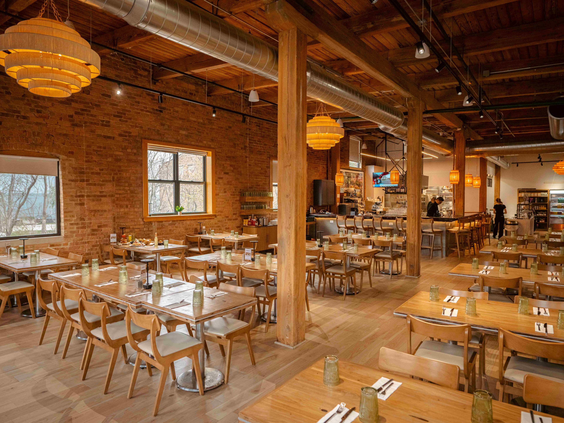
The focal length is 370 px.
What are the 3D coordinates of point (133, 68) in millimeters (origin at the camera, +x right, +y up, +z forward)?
(-3186, 3085, 7891)

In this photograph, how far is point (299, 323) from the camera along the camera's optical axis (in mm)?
4355

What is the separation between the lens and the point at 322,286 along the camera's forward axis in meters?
7.34

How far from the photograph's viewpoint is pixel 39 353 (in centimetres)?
412

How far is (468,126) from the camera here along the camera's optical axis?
43.7ft

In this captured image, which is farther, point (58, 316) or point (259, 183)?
point (259, 183)

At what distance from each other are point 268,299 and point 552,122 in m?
8.93

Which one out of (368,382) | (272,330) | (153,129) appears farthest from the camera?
(153,129)

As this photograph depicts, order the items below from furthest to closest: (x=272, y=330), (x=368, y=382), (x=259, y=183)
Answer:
(x=259, y=183), (x=272, y=330), (x=368, y=382)

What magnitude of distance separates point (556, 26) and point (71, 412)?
26.0ft

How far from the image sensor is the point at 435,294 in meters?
3.65

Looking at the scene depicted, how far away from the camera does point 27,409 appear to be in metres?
3.05

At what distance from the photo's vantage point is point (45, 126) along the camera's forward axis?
6.60 meters

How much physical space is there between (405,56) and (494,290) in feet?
14.3

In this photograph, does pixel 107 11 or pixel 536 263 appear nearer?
pixel 107 11

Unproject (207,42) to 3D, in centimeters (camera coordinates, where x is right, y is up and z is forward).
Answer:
(-84, 191, 414)

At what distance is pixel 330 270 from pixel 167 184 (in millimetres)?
4838

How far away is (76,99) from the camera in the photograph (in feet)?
23.0

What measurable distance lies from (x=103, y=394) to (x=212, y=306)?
47.7 inches

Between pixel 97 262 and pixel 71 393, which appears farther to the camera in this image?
pixel 97 262

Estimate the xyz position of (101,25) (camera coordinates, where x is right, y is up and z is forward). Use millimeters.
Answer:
(-3155, 3253, 6398)

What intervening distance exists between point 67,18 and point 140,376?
181 inches

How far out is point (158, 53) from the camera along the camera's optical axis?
762 cm
